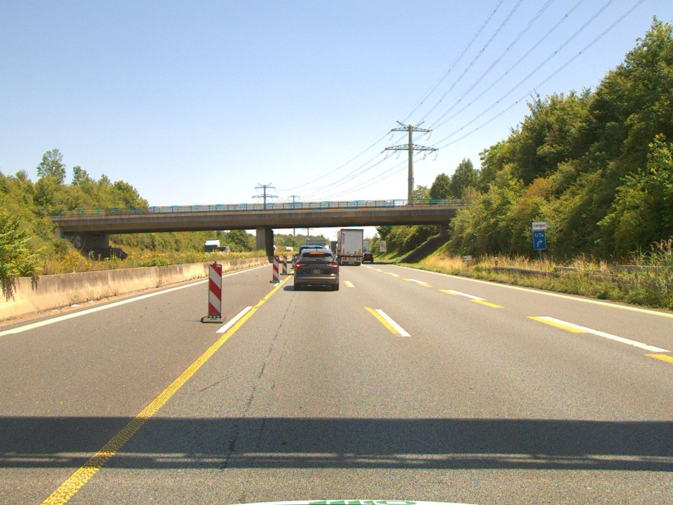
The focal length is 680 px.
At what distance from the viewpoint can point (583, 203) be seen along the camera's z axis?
130ft

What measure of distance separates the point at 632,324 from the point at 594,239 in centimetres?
2414

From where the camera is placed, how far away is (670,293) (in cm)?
2037

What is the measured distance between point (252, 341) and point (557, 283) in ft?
68.3

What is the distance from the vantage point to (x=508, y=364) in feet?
31.4

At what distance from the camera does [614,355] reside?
1051cm

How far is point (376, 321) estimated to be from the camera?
15.1m

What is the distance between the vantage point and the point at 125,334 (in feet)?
39.3

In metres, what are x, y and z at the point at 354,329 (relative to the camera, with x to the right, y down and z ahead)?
(0.35, 1.45, 13.38)

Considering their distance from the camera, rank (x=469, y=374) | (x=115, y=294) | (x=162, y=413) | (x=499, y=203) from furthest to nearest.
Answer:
(x=499, y=203), (x=115, y=294), (x=469, y=374), (x=162, y=413)

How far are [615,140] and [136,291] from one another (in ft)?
120

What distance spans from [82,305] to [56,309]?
53.9 inches

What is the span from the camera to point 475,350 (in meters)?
10.8

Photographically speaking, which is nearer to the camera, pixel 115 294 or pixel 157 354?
pixel 157 354

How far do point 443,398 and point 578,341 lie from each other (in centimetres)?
591

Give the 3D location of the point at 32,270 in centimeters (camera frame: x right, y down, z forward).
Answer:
(-711, 40, 1579)

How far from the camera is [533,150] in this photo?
62504 millimetres

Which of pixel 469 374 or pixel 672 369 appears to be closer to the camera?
pixel 469 374

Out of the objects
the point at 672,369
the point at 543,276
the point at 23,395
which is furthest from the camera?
the point at 543,276

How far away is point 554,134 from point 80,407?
5561 cm

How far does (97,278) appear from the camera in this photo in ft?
66.2

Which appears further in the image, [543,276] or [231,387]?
[543,276]

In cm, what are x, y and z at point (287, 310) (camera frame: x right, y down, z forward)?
(-130, 146, 1784)
